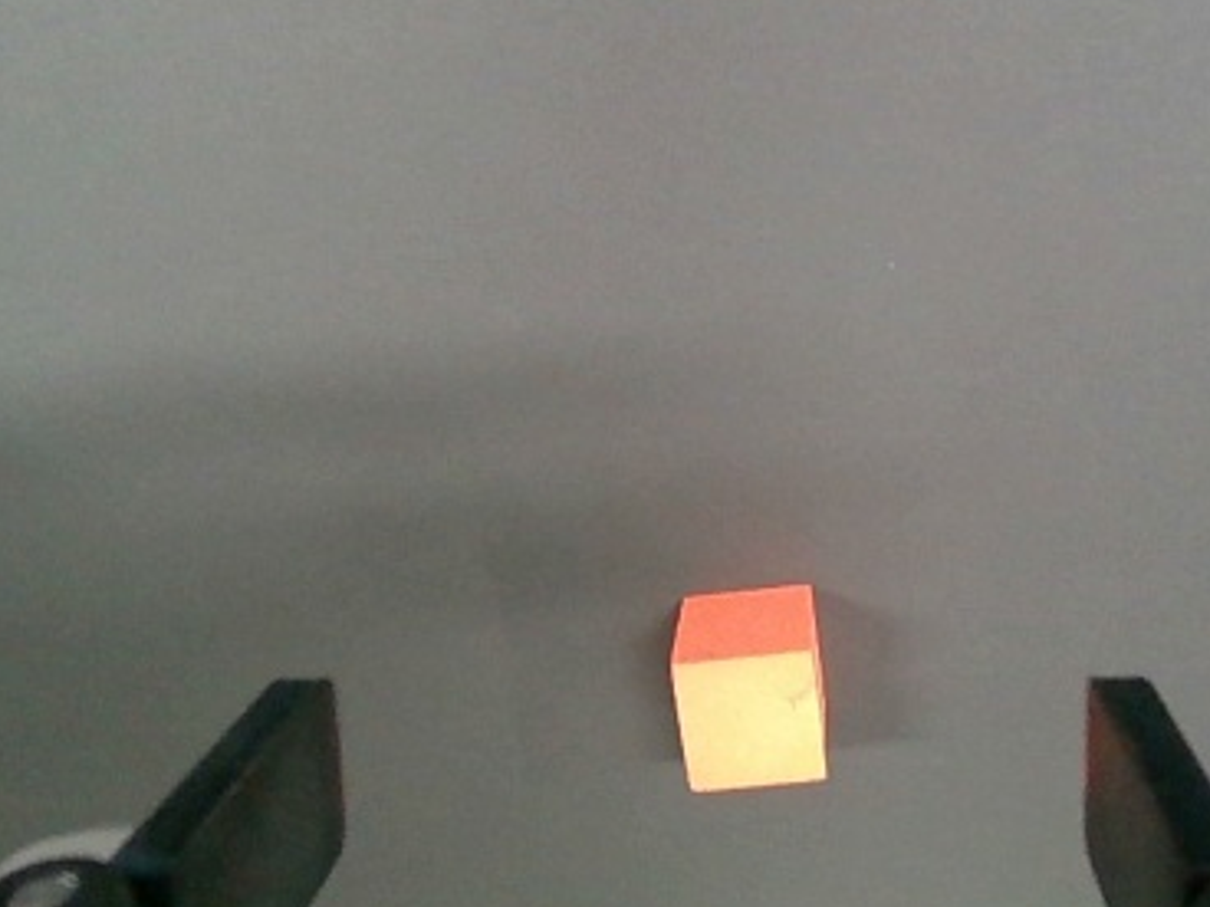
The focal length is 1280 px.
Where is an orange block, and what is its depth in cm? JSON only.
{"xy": [751, 704], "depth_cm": 53.3}
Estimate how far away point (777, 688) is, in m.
0.53
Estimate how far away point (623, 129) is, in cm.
53.9
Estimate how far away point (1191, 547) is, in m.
0.58
